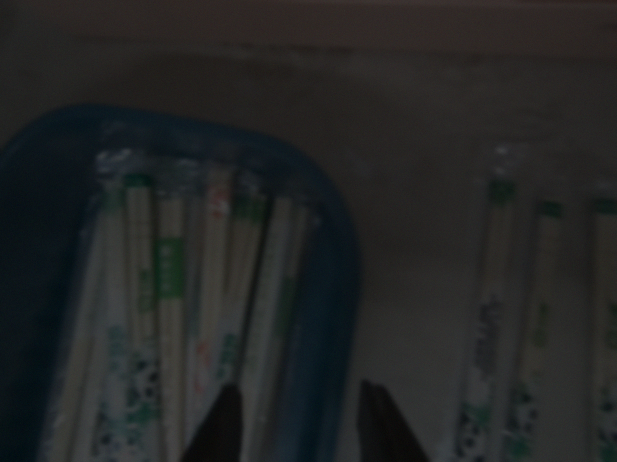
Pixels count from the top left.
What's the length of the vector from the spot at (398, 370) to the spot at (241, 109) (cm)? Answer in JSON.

{"value_cm": 15.2}

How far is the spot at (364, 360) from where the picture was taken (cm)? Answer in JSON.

{"value_cm": 20.9}

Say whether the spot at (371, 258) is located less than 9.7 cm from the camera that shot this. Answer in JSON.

{"value": false}

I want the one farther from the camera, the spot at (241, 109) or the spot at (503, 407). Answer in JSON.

{"value": "spot at (241, 109)"}

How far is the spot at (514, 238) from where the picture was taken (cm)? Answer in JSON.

{"value_cm": 19.9}

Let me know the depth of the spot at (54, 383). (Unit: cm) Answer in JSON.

{"value_cm": 21.7}

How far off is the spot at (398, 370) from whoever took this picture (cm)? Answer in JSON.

{"value_cm": 20.5}

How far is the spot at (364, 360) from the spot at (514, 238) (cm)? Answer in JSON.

{"value_cm": 9.1}

